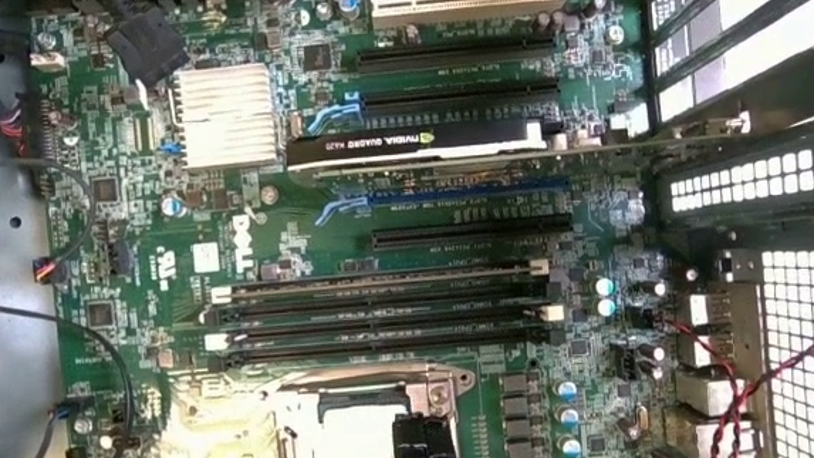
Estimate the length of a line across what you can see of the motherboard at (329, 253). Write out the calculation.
True span ~ 27.8 cm
Endpoints: (50, 284), (646, 218)
Span in the image = sqrt((646 - 50)**2 + (284 - 218)**2) = 600 px
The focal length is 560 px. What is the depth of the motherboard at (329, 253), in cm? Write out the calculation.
Distance = focal length * true span / span in the image = 560 * 27.8 / 600 = 25.9 cm
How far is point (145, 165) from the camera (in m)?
0.263
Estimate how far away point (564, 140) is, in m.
0.201
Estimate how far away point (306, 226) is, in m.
0.261
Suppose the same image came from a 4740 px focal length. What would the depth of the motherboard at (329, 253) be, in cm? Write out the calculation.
Distance = focal length * true span / span in the image = 4740 * 27.8 / 600 = 219.6 cm
